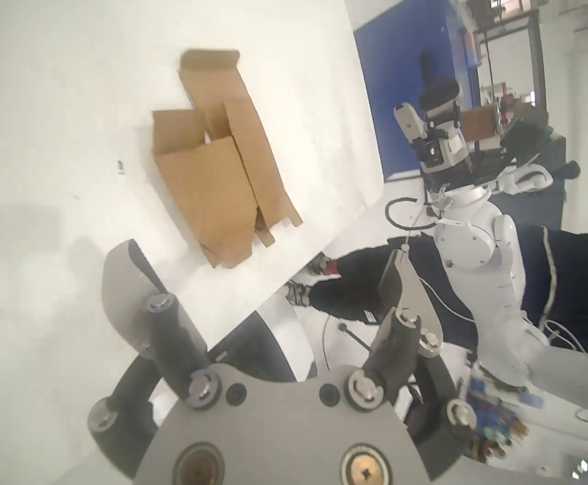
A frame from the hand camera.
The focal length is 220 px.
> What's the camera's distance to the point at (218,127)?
~24.5cm.
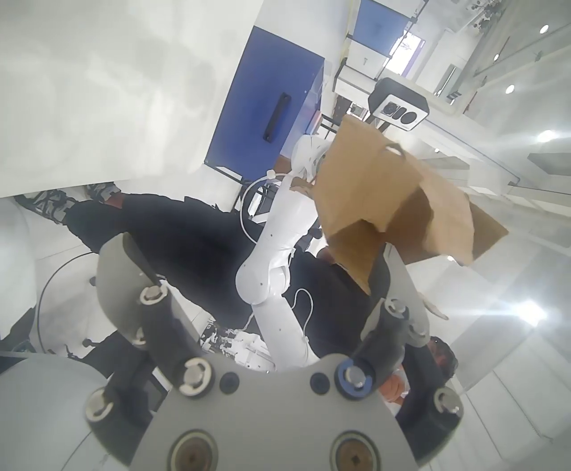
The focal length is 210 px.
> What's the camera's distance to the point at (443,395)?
~6.6cm.
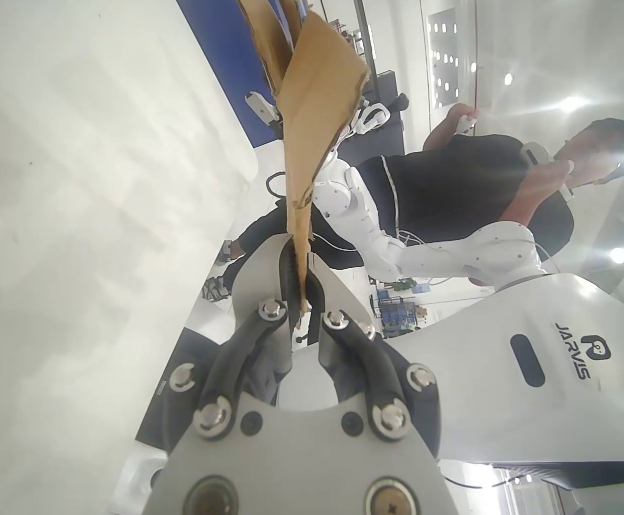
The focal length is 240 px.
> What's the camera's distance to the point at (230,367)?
~7.0cm.
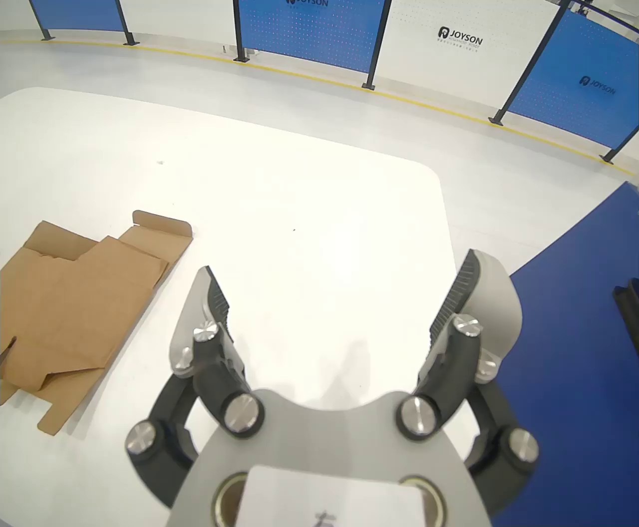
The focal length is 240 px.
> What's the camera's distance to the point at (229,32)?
~251.3cm.
